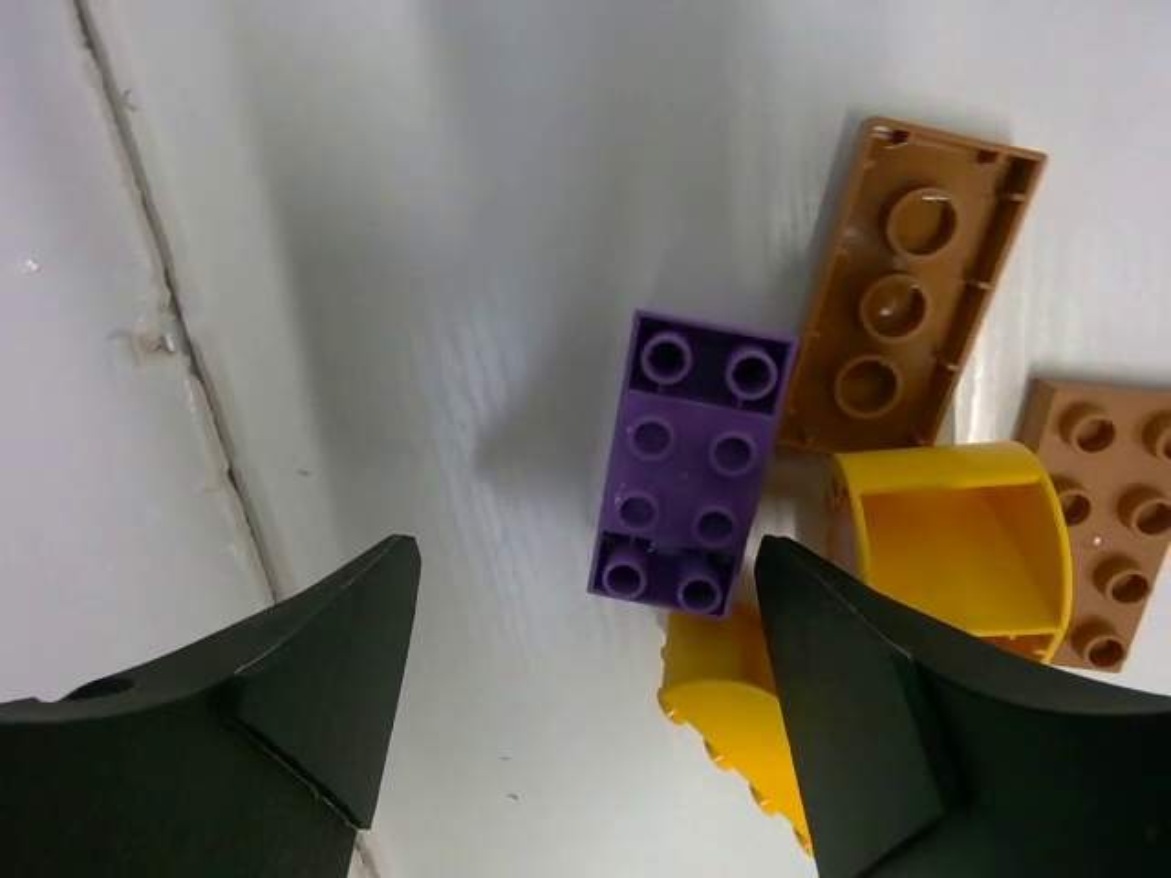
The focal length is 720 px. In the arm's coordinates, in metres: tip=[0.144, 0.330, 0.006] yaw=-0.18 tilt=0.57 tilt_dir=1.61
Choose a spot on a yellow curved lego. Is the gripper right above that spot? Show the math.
Yellow curved lego: pixel (954, 531)
Going straight down, the gripper lands at: (589, 540)
Gap right in the picture ≈ 0.070 m
Gap up in the picture ≈ 0.011 m
Picture right, in the arm's axes = (cos(yaw), sin(yaw)) = (cos(-0.18), sin(-0.18)) = (0.984, -0.179)
Picture up, in the arm's axes = (-sin(yaw), cos(yaw)) = (0.179, 0.984)
Move = gap right · picture right + gap up · picture up = 0.070 · (0.984, -0.179) + 0.011 · (0.179, 0.984) = (0.071, -0.002) m
Target = tip + move = (0.144, 0.330) + (0.071, -0.002) = (0.215, 0.328) m
Distance to move = √(0.071² + (-0.002)²) = 0.071 m
Lined up (within 0.02 m)? 0.071 ≥ 0.02, so no
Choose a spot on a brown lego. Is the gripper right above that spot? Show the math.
Brown lego: pixel (937, 200)
Going straight down, the gripper lands at: (589, 540)
Gap right in the picture ≈ 0.066 m
Gap up in the picture ≈ 0.069 m
Picture right, in the arm's axes = (cos(yaw), sin(yaw)) = (cos(-0.18), sin(-0.18)) = (0.984, -0.179)
Picture up, in the arm's axes = (-sin(yaw), cos(yaw)) = (0.179, 0.984)
Move = gap right · picture right + gap up · picture up = 0.066 · (0.984, -0.179) + 0.069 · (0.179, 0.984) = (0.077, 0.056) m
Target = tip + move = (0.144, 0.330) + (0.077, 0.056) = (0.221, 0.386) m
Distance to move = √(0.077² + 0.056²) = 0.095 m
Lined up (within 0.02 m)? 0.095 ≥ 0.02, so no
